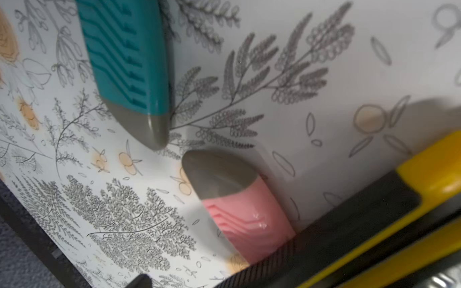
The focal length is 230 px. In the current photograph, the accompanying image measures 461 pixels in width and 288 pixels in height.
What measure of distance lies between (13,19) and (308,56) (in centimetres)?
16.0

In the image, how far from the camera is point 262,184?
0.088 meters

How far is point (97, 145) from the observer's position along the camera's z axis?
0.511 feet

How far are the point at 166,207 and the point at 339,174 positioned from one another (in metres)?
0.109

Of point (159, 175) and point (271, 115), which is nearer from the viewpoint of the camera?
point (271, 115)

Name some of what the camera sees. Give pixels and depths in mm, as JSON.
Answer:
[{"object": "pink knife", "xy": [243, 212], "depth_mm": 86}]

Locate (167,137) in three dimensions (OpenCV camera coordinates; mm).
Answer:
(-28, -3, 107)

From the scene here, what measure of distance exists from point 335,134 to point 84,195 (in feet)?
0.677

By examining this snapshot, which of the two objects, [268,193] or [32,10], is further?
[32,10]

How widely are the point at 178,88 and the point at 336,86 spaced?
0.064 meters

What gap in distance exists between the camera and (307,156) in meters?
0.083

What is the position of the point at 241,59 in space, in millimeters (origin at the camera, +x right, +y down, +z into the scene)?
(5, -28, 81)

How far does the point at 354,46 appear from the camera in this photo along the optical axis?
0.203 ft

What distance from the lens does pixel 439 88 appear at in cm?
5.6

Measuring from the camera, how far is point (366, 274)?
6.7 cm

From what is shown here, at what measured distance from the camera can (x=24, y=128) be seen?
0.198m

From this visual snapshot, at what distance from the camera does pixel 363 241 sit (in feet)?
0.202
